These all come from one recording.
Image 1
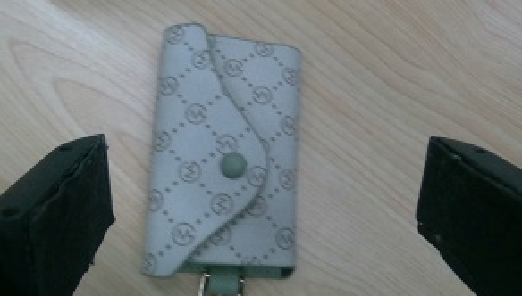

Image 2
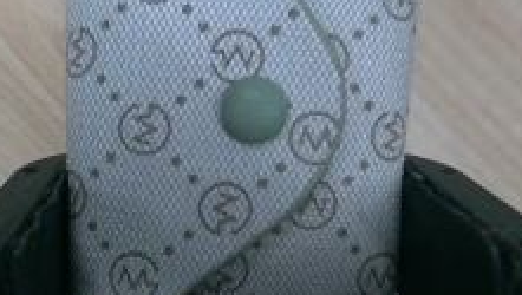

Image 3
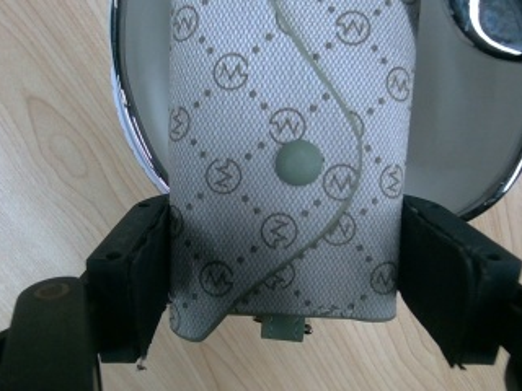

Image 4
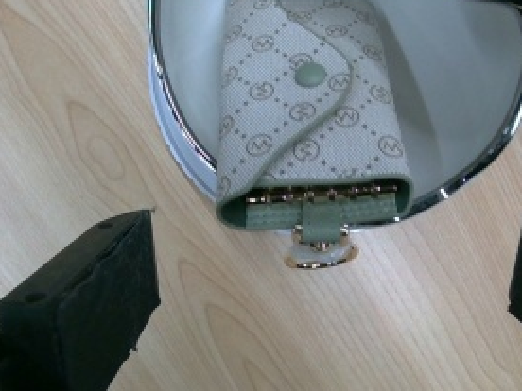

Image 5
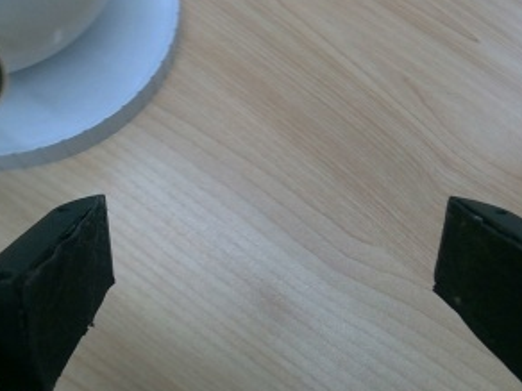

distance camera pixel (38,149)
6.3 in
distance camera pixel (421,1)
9.7 in
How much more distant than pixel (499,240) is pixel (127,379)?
3.0 in
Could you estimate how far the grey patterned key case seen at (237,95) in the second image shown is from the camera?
3.1 in
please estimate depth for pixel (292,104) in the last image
8.1 in
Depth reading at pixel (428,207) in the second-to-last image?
5.4 in
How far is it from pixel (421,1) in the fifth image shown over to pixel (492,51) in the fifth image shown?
2.1 in
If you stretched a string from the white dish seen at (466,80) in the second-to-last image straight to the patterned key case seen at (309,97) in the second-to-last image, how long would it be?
2.5 in
